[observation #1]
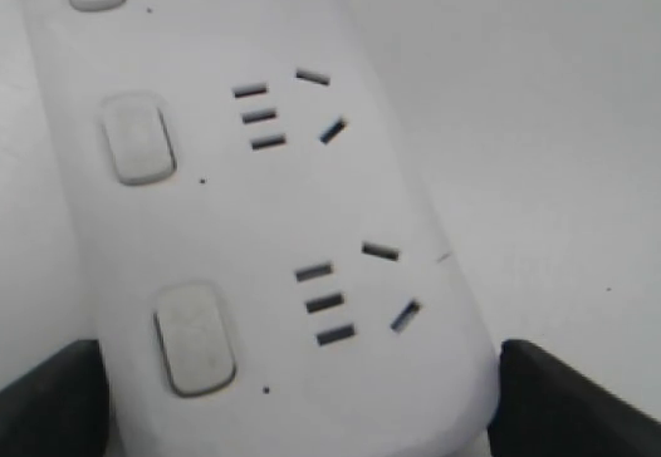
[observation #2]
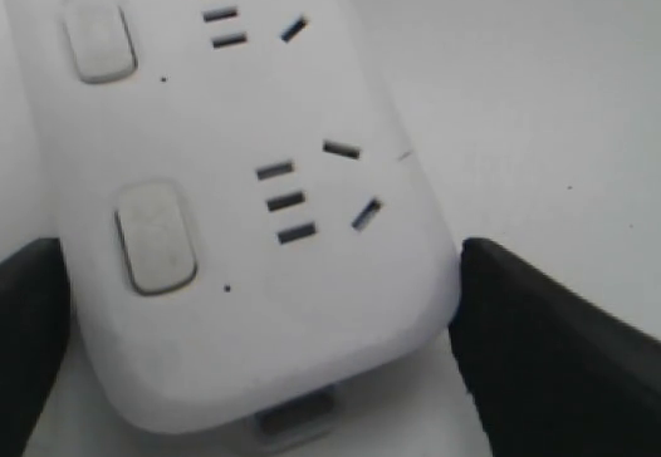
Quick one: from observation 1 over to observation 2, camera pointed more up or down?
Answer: Down.
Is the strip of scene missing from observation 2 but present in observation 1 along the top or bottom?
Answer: Top.
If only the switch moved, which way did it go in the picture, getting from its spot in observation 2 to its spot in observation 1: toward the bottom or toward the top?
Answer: Toward the bottom.
